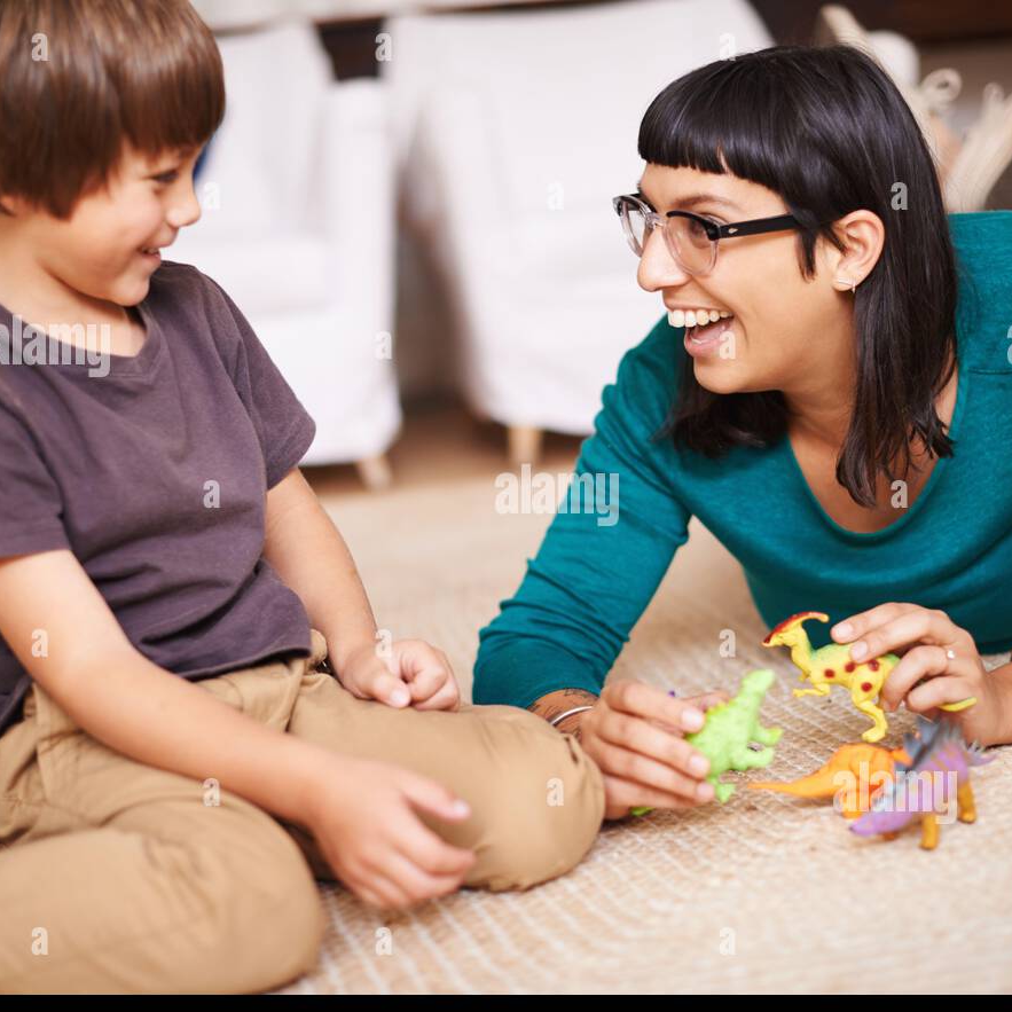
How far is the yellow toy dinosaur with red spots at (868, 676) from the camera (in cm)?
102.8
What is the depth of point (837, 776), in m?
1.02
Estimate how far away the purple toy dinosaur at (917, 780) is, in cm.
97.5
